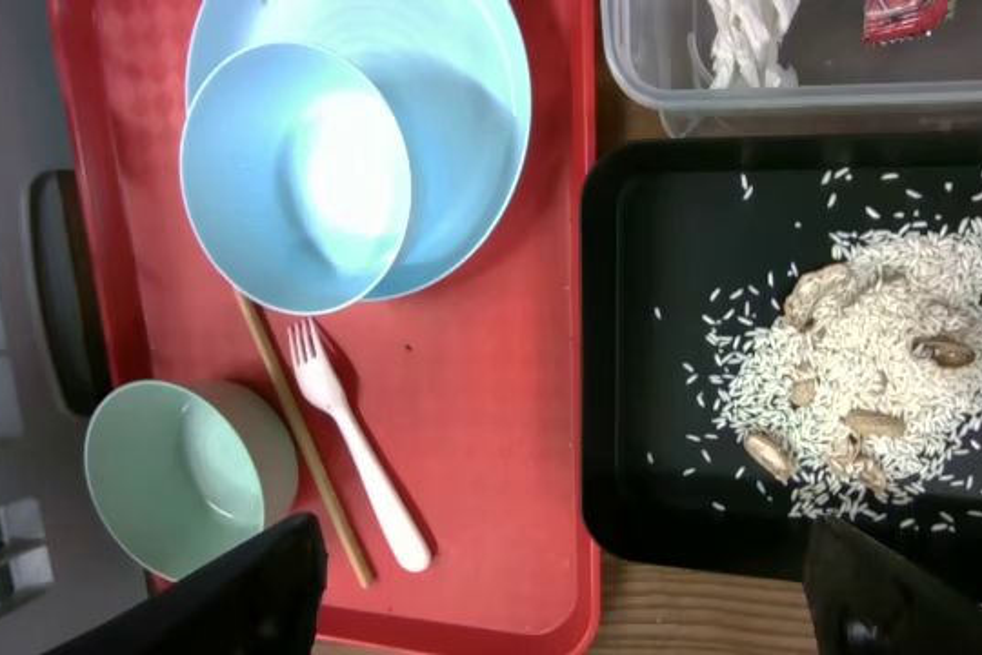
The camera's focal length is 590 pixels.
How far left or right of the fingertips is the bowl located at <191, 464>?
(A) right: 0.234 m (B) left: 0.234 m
B

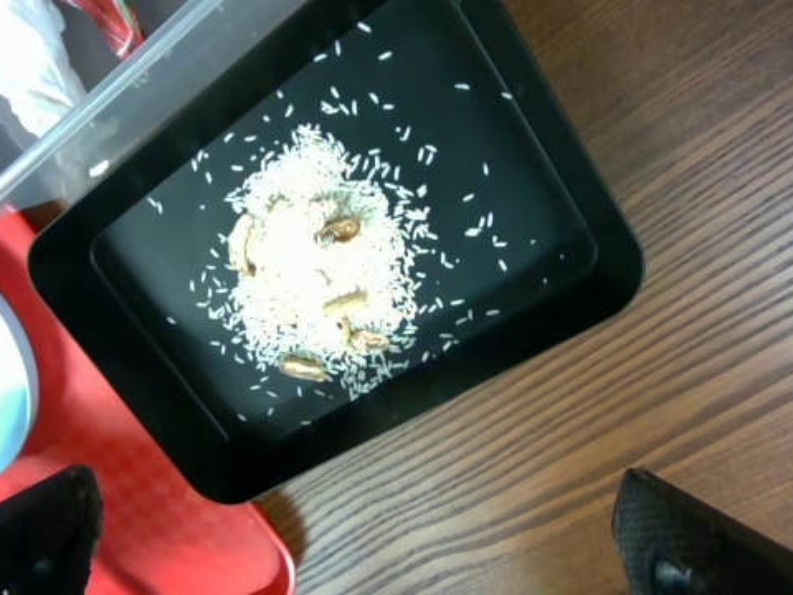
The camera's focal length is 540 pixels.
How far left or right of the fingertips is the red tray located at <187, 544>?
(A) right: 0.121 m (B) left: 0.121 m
B

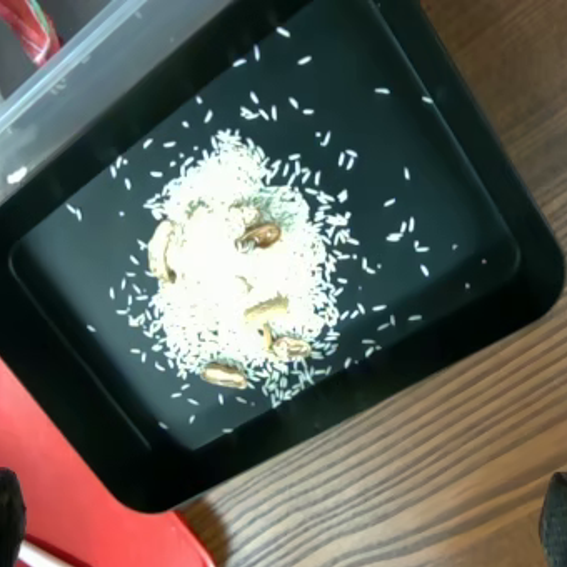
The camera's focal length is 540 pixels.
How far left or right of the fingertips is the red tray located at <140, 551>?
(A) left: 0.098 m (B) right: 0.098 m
A

